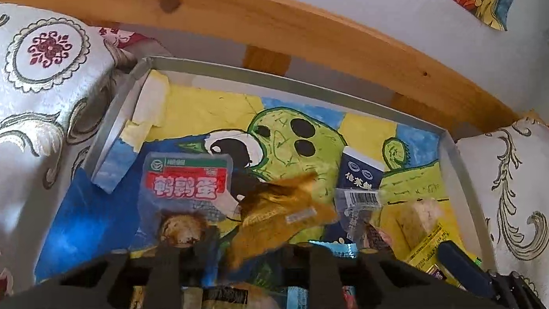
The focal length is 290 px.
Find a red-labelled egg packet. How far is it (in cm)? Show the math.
Location: (186, 187)
Edges: (138, 201), (237, 203)
Span in the image = sqrt((237 - 138)^2 + (203 - 201)^2) = 99 px
Actual span: about 7.0 cm
Depth = focal length * actual span / span in the image = 290 * 7.0 / 99 = 20.5 cm
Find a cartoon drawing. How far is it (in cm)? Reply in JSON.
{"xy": [282, 140], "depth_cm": 26.3}
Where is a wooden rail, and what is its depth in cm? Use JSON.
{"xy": [243, 6], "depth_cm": 24.6}
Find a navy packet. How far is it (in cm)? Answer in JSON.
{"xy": [358, 174], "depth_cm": 24.8}
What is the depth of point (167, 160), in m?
0.217
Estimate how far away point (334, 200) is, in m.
0.217
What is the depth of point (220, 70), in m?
0.268
